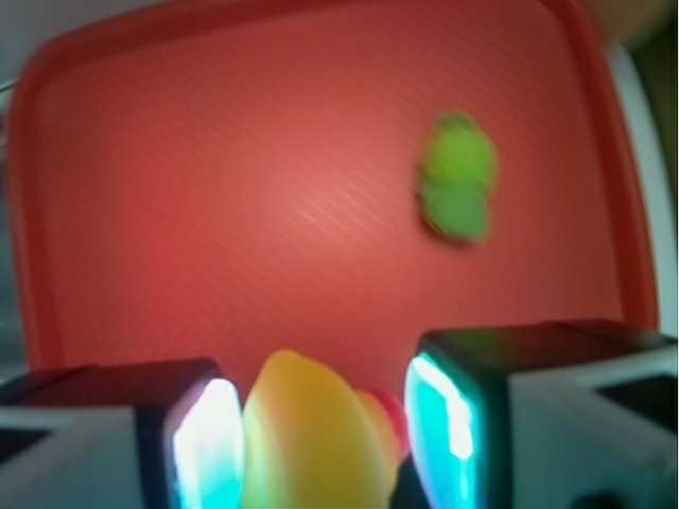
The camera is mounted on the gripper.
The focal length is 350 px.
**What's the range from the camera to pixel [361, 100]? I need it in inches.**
9.6 in

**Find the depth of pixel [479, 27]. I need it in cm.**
23.9 cm

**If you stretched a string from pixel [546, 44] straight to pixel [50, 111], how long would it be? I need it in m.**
0.378 m

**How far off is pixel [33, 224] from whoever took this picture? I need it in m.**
0.253 m

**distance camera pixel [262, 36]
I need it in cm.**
24.8 cm

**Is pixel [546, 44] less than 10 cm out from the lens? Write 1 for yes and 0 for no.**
0

